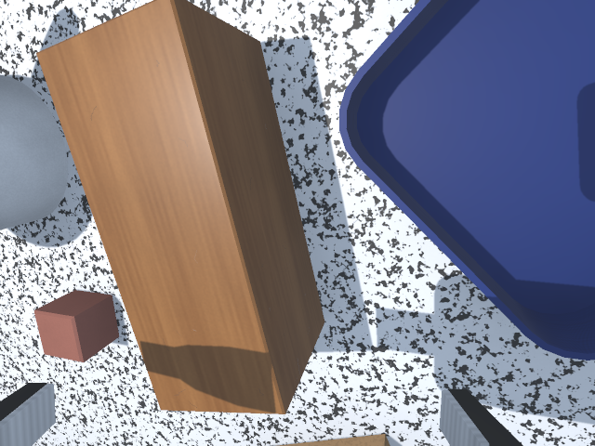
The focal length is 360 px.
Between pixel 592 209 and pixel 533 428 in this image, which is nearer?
pixel 592 209

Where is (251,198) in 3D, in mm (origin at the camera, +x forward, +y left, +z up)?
(107, 14, 7)

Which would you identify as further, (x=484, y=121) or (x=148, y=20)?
(x=484, y=121)

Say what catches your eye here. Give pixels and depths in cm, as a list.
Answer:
- cube (77,325): 17.0 cm
- block (191,203): 9.6 cm

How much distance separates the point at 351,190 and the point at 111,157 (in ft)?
0.273

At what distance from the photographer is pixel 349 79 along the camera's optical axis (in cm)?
12.8

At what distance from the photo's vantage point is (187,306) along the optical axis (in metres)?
0.106

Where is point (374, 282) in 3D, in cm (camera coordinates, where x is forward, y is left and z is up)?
(14.6, -3.1, -2.4)

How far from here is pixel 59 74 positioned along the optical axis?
0.322 feet

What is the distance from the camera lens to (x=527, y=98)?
0.112 meters

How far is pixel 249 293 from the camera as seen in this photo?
3.87 inches

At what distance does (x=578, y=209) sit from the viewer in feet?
0.379

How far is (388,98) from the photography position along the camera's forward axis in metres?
0.123

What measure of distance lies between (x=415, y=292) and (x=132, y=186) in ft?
0.357

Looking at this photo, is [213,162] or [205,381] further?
[205,381]

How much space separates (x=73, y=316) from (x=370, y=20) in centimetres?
17.9

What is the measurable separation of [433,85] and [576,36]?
40 millimetres

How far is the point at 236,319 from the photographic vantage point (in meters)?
0.102
